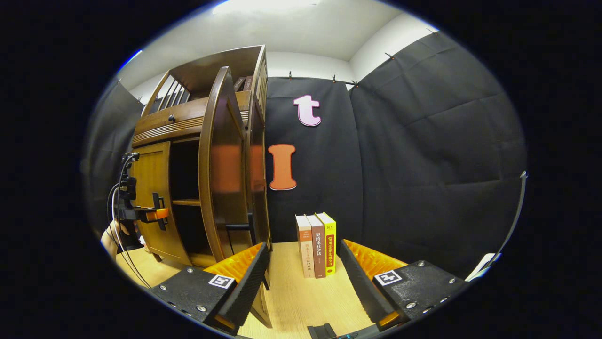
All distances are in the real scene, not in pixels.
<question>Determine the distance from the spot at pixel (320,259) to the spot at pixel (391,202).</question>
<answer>589 mm</answer>
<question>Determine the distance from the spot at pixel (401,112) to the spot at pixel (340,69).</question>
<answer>1972 mm</answer>
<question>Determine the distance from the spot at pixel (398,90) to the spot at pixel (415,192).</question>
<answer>728 mm</answer>
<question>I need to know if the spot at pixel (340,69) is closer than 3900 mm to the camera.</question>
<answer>yes</answer>
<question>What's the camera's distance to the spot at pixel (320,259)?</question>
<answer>461 mm</answer>
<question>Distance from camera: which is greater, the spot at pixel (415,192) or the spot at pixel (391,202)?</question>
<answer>the spot at pixel (391,202)</answer>
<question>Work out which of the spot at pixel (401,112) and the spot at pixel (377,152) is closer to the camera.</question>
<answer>the spot at pixel (401,112)</answer>
